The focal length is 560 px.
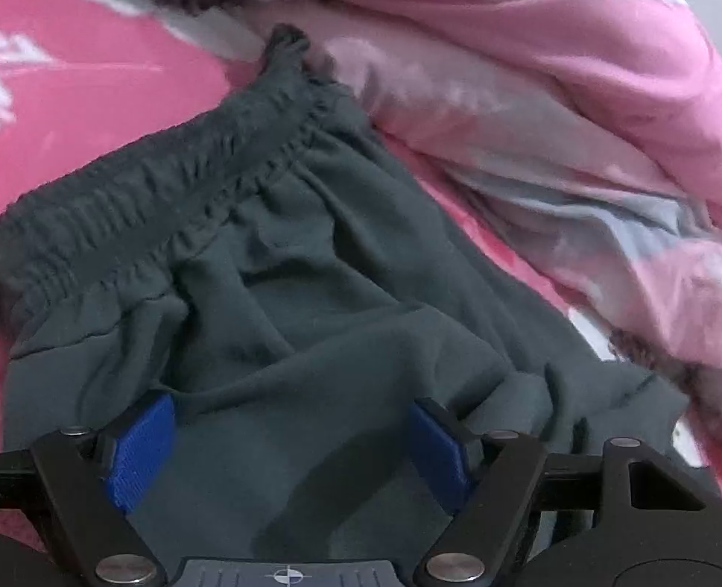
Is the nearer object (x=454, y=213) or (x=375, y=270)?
(x=375, y=270)

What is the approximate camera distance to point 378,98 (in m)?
0.380

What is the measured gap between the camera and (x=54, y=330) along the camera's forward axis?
0.123 meters

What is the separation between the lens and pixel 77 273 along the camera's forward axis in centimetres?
13.4

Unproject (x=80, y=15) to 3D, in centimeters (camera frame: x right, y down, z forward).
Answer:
(-16.7, -17.1, 27.8)

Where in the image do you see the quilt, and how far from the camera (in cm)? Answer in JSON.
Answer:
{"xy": [475, 8], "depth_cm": 33.9}

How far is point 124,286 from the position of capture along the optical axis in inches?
5.73

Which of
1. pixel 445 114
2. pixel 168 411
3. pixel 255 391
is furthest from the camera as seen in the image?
pixel 445 114

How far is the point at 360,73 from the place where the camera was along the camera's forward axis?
0.367 meters

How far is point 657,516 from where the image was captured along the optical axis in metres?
0.072

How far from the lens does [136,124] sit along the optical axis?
0.244m

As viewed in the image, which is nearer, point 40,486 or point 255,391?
point 40,486

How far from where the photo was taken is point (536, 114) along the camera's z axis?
403mm

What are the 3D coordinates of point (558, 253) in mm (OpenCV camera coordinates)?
(179, -34, 481)

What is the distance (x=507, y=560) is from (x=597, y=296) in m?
0.471

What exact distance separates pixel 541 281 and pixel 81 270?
16.51 inches

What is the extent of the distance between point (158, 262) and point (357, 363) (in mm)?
66

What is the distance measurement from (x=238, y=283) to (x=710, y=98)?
463mm
